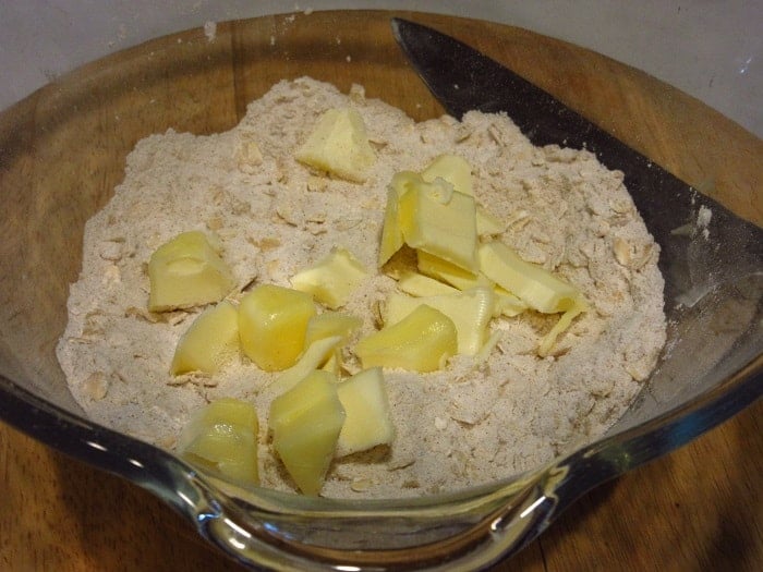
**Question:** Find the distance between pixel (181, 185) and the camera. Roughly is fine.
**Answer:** Pixel (181, 185) has a depth from the camera of 0.34 m.

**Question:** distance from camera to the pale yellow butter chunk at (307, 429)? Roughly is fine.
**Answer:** The scene depth at the pale yellow butter chunk at (307, 429) is 0.28 m.

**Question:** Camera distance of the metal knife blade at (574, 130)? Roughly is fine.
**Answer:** The depth of the metal knife blade at (574, 130) is 0.35 m.

